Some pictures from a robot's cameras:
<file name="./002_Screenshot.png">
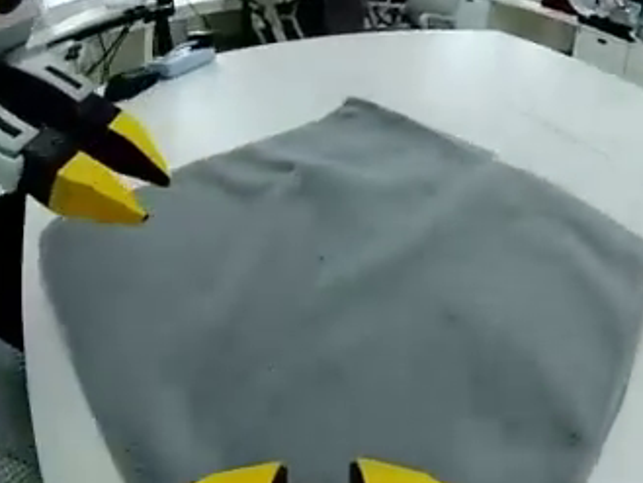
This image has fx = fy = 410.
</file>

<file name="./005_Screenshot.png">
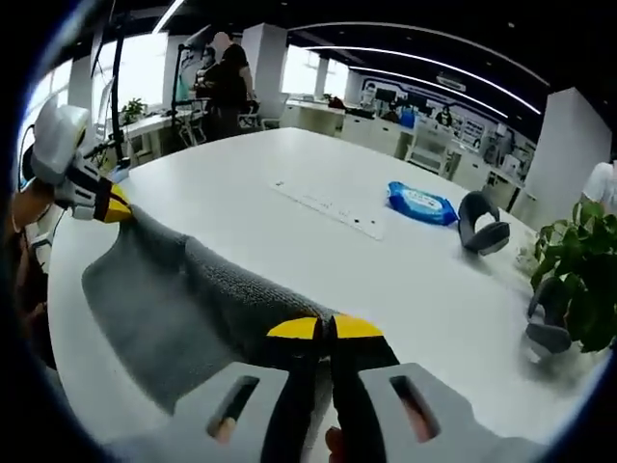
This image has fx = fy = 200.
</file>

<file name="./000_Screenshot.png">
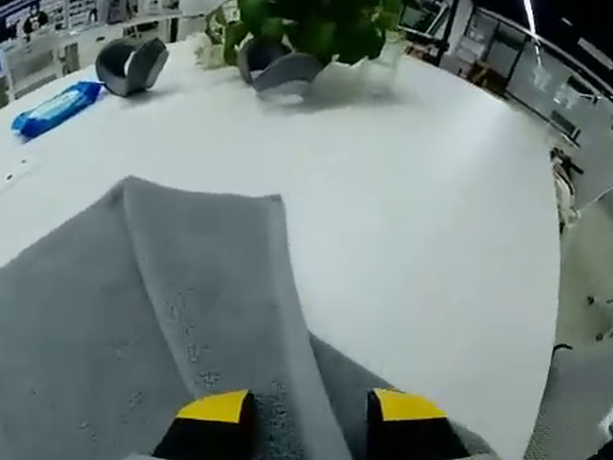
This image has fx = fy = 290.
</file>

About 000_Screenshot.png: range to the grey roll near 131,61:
13.7 in
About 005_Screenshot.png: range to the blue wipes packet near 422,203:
16.9 in
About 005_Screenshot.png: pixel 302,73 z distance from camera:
179.4 in
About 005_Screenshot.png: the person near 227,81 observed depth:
59.0 in
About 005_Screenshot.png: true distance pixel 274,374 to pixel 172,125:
82.2 in
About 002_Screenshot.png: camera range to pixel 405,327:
8.0 in
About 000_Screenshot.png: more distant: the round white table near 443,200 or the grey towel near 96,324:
the round white table
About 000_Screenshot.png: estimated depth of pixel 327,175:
11.8 in
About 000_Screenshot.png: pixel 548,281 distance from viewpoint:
9.8 in
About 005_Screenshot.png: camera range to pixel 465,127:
169.5 in
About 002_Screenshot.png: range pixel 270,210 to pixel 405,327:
5.0 in
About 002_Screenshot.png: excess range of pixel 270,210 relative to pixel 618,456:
5.5 in
